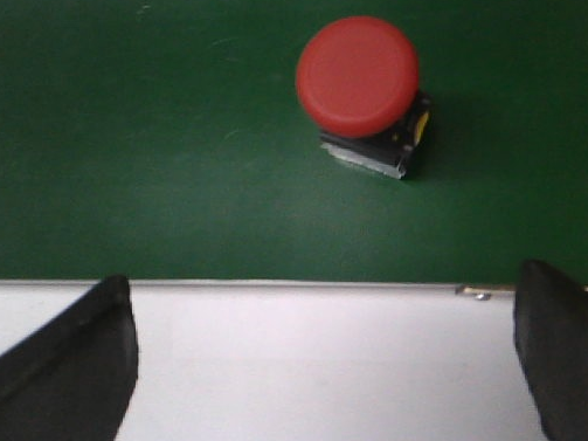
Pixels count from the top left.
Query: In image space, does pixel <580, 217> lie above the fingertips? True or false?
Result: True.
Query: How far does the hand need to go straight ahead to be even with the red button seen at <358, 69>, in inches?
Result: 2.9 in.
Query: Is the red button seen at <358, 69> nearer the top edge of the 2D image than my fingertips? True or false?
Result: True.
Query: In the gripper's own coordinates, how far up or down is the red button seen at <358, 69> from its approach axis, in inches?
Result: Up: 1.4 in.
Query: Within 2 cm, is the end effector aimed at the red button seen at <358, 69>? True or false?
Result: False.
